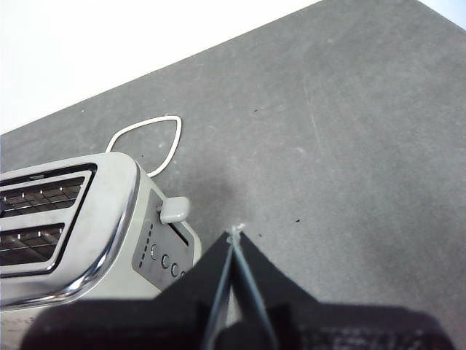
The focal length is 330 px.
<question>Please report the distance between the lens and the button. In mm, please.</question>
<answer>321 mm</answer>
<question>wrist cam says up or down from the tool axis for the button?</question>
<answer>down</answer>
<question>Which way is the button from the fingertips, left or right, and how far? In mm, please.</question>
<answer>left 71 mm</answer>
